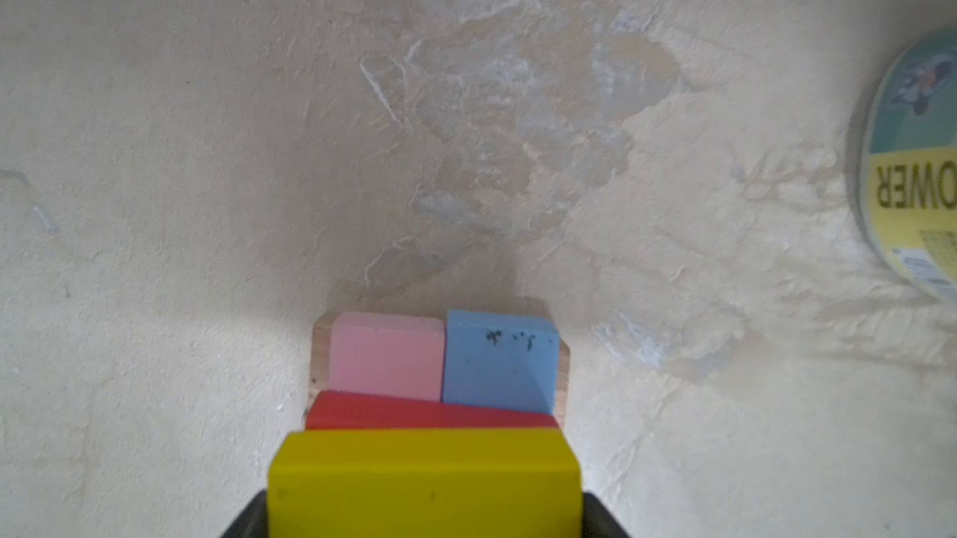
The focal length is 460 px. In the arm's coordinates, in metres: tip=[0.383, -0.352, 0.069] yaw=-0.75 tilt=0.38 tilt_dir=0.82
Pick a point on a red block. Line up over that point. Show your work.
Red block: at (427, 418)
Spot straight below the gripper: (423, 479)
Offset right in the picture ≈ 0.001 m
Offset up in the picture ≈ 0.005 m
Picture right, in the arm's axes = (cos(yaw), sin(yaw)) = (cos(-0.75), sin(-0.75)) = (0.732, -0.682)
Picture up, in the arm's axes = (-sin(yaw), cos(yaw)) = (0.682, 0.732)
Move = offset right * picture right + offset up * picture up = 0.001 * (0.732, -0.682) + 0.005 * (0.682, 0.732) = (0.004, 0.003) m
Target = tip + move = (0.383, -0.352) + (0.004, 0.003) = (0.387, -0.349) m
Length of the move = sqrt(0.004^2 + 0.003^2) = 0.005 m
Lined up before the move (within 0.02 m)? 0.005 < 0.02, so yes
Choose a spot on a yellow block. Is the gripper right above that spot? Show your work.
Yellow block: at (424, 522)
Spot straight below the gripper: (423, 479)
Offset right in the picture ≈ 0.000 m
Offset up in the picture ≈ -0.003 m
Picture right, in the arm's axes = (cos(yaw), sin(yaw)) = (cos(-0.75), sin(-0.75)) = (0.732, -0.682)
Picture up, in the arm's axes = (-sin(yaw), cos(yaw)) = (0.682, 0.732)
Move = offset right * picture right + offset up * picture up = 0.000 * (0.732, -0.682) + (-0.003) * (0.682, 0.732) = (-0.002, -0.002) m
Target = tip + move = (0.383, -0.352) + (-0.002, -0.002) = (0.381, -0.354) m
Length of the move = sqrt((-0.002)^2 + (-0.002)^2) = 0.003 m
Lined up (within 0.02 m)? 0.003 < 0.02, so yes
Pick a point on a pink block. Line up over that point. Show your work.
Pink block: at (387, 355)
Spot straight below the gripper: (423, 479)
Offset right in the picture ≈ -0.009 m
Offset up in the picture ≈ 0.016 m
Picture right, in the arm's axes = (cos(yaw), sin(yaw)) = (cos(-0.75), sin(-0.75)) = (0.732, -0.682)
Picture up, in the arm's axes = (-sin(yaw), cos(yaw)) = (0.682, 0.732)
Move = offset right * picture right + offset up * picture up = -0.009 * (0.732, -0.682) + 0.016 * (0.682, 0.732) = (0.004, 0.018) m
Target = tip + move = (0.383, -0.352) + (0.004, 0.018) = (0.387, -0.334) m
Length of the move = sqrt(0.004^2 + 0.018^2) = 0.018 m
Lined up before the move (within 0.02 m)? 0.018 < 0.02, so yes
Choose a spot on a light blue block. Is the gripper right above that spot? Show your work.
Light blue block: at (500, 362)
Spot straight below the gripper: (423, 479)
Offset right in the picture ≈ 0.020 m
Offset up in the picture ≈ 0.014 m
Picture right, in the arm's axes = (cos(yaw), sin(yaw)) = (cos(-0.75), sin(-0.75)) = (0.732, -0.682)
Picture up, in the arm's axes = (-sin(yaw), cos(yaw)) = (0.682, 0.732)
Move = offset right * picture right + offset up * picture up = 0.020 * (0.732, -0.682) + 0.014 * (0.682, 0.732) = (0.024, -0.003) m
Target = tip + move = (0.383, -0.352) + (0.024, -0.003) = (0.407, -0.355) m
Length of the move = sqrt(0.024^2 + (-0.003)^2) = 0.024 m
Lined up (within 0.02 m)? 0.024 >= 0.02, so no
